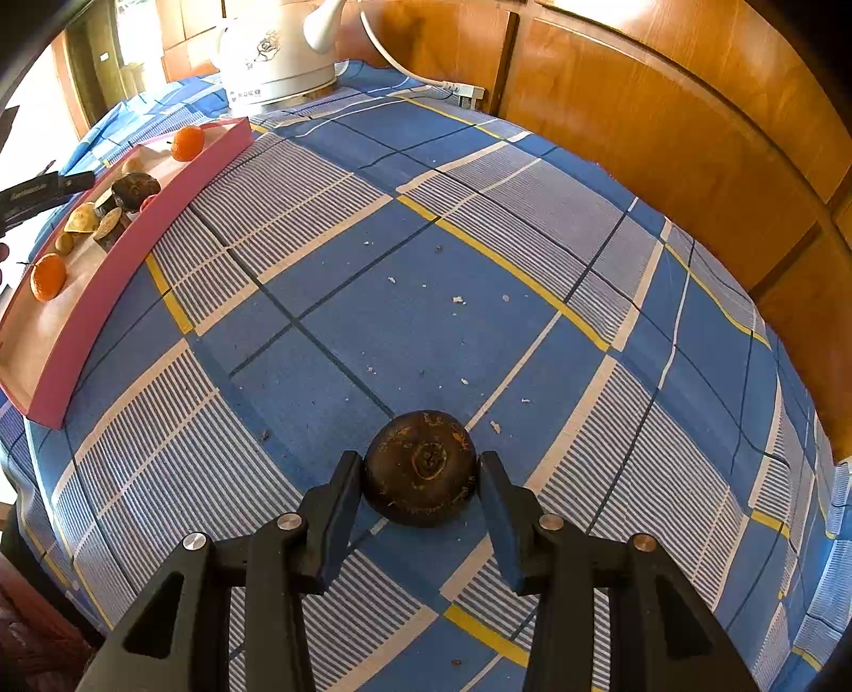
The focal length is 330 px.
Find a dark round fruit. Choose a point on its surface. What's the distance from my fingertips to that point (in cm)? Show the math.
Where the fingertips would meet: at (421, 461), depth ≈ 12.9 cm
Dark round fruit: at (422, 464), depth ≈ 10.8 cm
Ahead = object depth - fingertip depth = 10.8 - 12.9 = -2.1 cm
Right of the fingertips ≈ 0.0 cm
Down from the fingertips ≈ -0.5 cm
Total distance = √(ahead² + right² + down²) = √((-2.1)² + 0.0² + (-0.5)²) = 2.2 cm
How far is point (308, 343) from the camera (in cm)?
14.8
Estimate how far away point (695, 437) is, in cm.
14.4
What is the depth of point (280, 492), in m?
0.12
